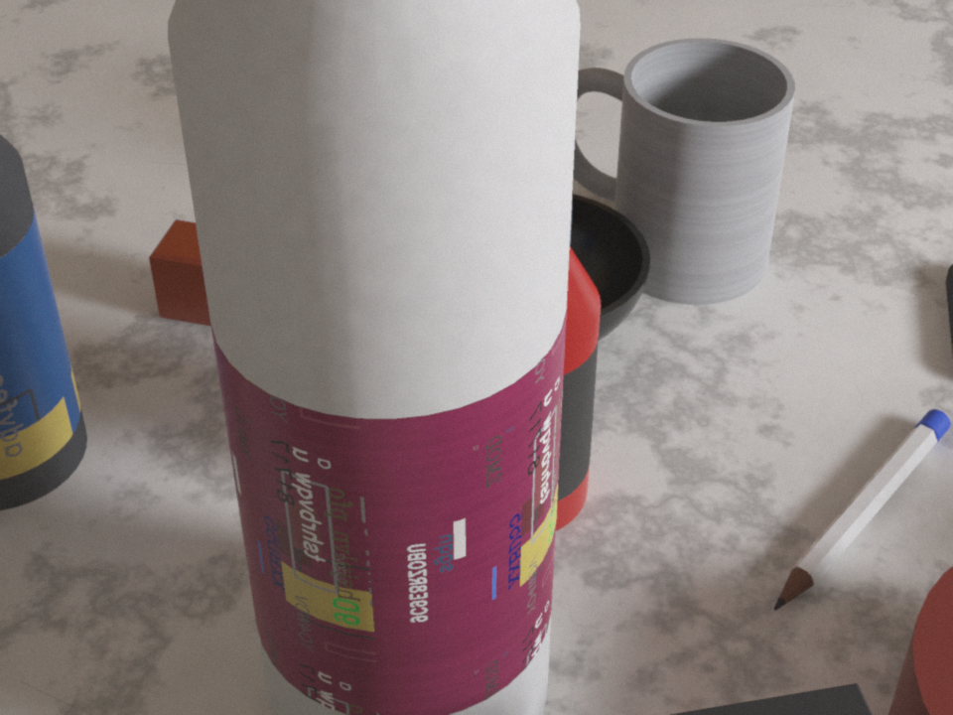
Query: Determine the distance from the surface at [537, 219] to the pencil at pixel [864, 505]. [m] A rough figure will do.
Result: About 0.24 meters.
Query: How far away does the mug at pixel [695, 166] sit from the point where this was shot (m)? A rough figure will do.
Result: About 0.57 meters.
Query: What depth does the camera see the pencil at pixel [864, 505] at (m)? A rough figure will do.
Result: About 0.52 meters.
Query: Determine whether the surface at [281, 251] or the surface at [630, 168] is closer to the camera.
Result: The surface at [281, 251].
